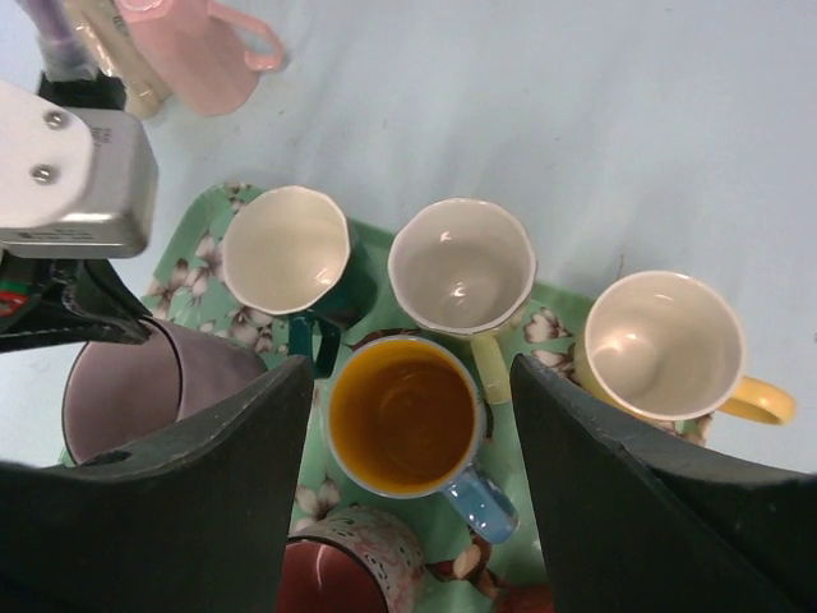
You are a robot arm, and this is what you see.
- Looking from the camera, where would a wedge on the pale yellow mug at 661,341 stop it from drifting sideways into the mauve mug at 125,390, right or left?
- left
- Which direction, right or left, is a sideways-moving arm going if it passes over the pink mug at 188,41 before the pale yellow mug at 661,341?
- right
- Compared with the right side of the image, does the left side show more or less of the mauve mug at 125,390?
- more
